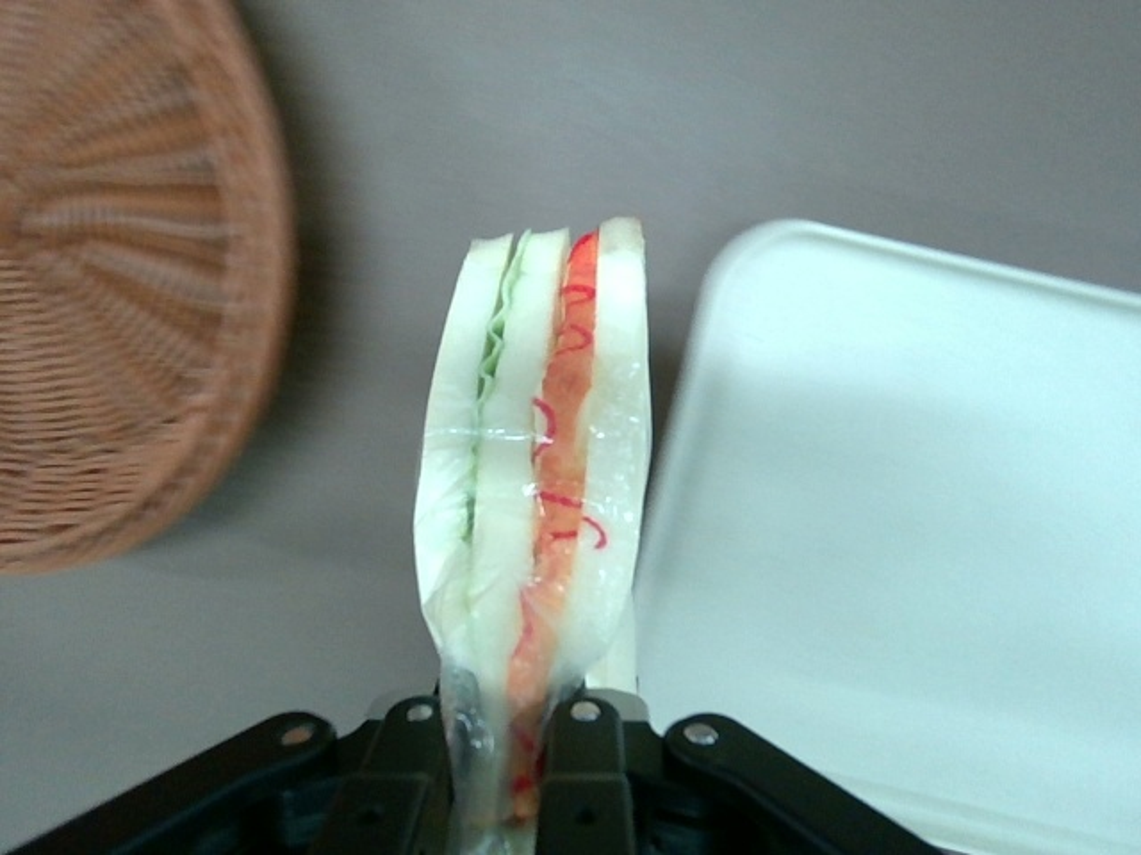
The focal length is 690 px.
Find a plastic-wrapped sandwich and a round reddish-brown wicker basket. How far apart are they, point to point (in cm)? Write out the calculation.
Plastic-wrapped sandwich: at (537, 428), depth ≈ 14.0 cm
Round reddish-brown wicker basket: at (148, 218), depth ≈ 27.8 cm
Difference across the image ≈ 18.7 cm
Depth difference = 27.8 - 14.0 = 13.8 cm
Distance = √(difference across the image² + depth difference²) = √(18.7² + 13.8²) = 23.2 cm
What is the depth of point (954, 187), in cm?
26.4
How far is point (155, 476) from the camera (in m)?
0.27
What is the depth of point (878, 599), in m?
0.31
